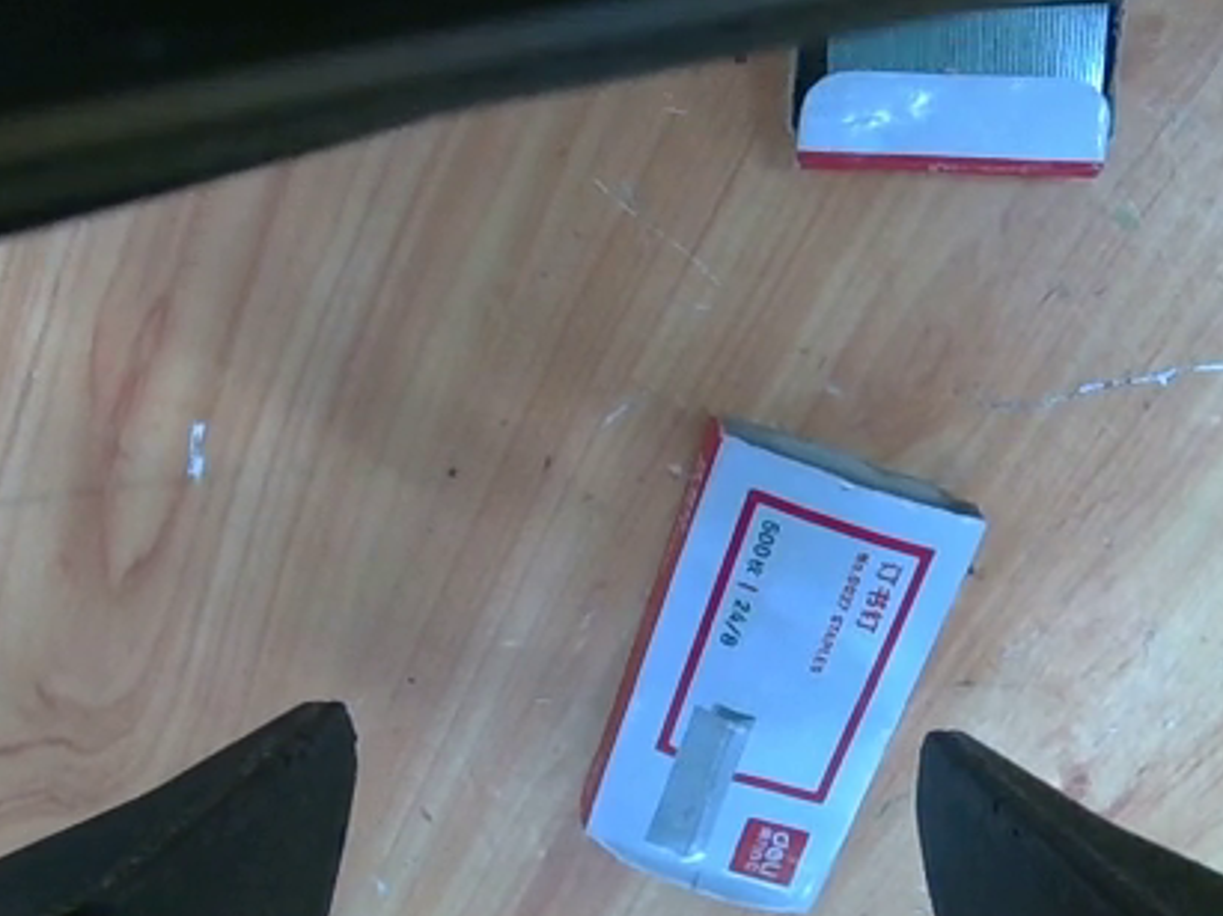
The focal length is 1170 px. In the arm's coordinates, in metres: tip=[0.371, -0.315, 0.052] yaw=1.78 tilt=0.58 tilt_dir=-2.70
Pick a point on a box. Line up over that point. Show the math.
Box: at (810, 578)
Where the gripper would land: (653, 677)
Offset right in the picture: about 0.022 m
Offset up in the picture: about 0.018 m
Picture right, in the arm's axes = (cos(yaw), sin(yaw)) = (cos(1.78), sin(1.78)) = (-0.208, 0.978)
Picture up, in the arm's axes = (-sin(yaw), cos(yaw)) = (-0.978, -0.208)
Move = offset right * picture right + offset up * picture up = 0.022 * (-0.208, 0.978) + 0.018 * (-0.978, -0.208) = (-0.022, 0.018) m
Target = tip + move = (0.371, -0.315) + (-0.022, 0.018) = (0.349, -0.297) m
Distance to move = sqrt((-0.022)^2 + 0.018^2) = 0.028 m
Lined up before the move (within 0.02 m)? 0.028 >= 0.02, so no
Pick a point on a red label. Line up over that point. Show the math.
Red label: at (772, 852)
Where the gripper would land: (653, 677)
Offset right in the picture: about 0.019 m
Offset up in the picture: about -0.027 m
Picture right, in the arm's axes = (cos(yaw), sin(yaw)) = (cos(1.78), sin(1.78)) = (-0.208, 0.978)
Picture up, in the arm's axes = (-sin(yaw), cos(yaw)) = (-0.978, -0.208)
Move = offset right * picture right + offset up * picture up = 0.019 * (-0.208, 0.978) + (-0.027) * (-0.978, -0.208) = (0.022, 0.024) m
Target = tip + move = (0.371, -0.315) + (0.022, 0.024) = (0.393, -0.291) m
Distance to move = sqrt(0.022^2 + 0.024^2) = 0.033 m
Lined up before the move (within 0.02 m)? 0.033 >= 0.02, so no
